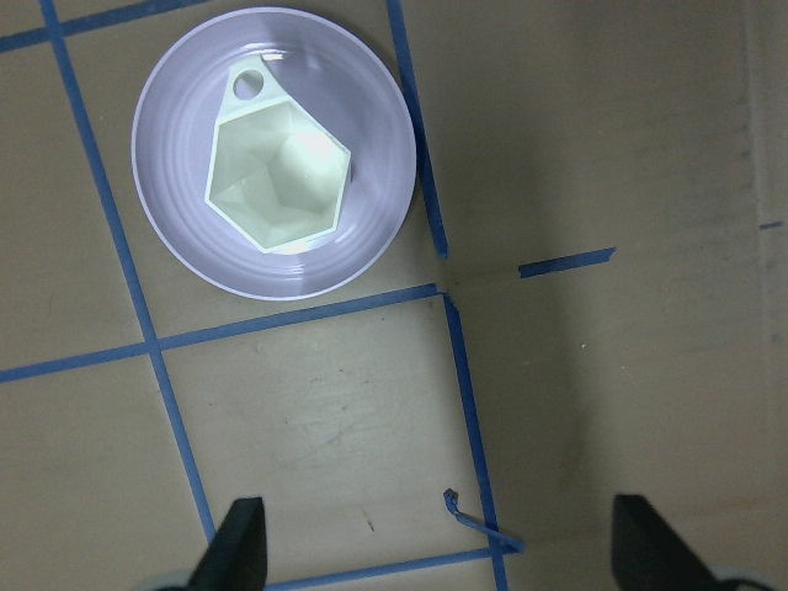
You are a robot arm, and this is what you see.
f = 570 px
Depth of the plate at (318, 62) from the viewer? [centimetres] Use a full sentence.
Measured from the camera, the plate is 40.0 cm away.
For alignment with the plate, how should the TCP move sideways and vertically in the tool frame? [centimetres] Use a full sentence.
In the wrist camera view, aligning the jaws with the plate takes a move of 6.8 cm left and 19.7 cm up.
